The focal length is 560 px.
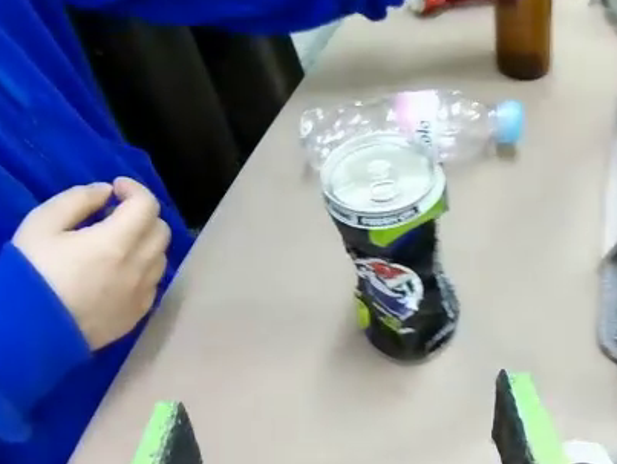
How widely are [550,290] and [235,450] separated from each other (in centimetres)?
21.8

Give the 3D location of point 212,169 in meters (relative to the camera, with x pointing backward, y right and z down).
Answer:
(-0.748, -0.132, -0.086)

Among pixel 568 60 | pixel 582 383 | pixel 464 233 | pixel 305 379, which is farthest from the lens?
pixel 568 60

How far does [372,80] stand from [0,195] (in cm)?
35.2

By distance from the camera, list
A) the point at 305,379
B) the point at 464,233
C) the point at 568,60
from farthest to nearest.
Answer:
the point at 568,60 > the point at 464,233 > the point at 305,379

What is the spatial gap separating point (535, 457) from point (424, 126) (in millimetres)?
324

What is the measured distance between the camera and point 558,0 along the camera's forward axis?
0.564 m

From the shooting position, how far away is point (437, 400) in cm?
29.9

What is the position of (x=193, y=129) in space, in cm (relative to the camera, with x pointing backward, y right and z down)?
(-70.2, -14.9, -13.3)

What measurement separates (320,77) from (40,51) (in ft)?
0.914

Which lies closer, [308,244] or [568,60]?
[308,244]

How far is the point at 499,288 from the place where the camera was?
0.339 m

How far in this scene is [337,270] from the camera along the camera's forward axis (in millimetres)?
379

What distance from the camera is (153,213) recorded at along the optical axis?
0.329 meters

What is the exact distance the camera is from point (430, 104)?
1.300 feet

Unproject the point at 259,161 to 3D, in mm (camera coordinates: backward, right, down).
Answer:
(-478, -42, -61)

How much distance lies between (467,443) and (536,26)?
354 mm

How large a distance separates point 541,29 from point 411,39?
15.6 centimetres

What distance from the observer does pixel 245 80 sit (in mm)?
749

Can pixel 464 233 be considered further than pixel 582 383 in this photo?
Yes

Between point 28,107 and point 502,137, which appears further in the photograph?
point 502,137

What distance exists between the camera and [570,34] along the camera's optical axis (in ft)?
1.681

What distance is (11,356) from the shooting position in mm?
258
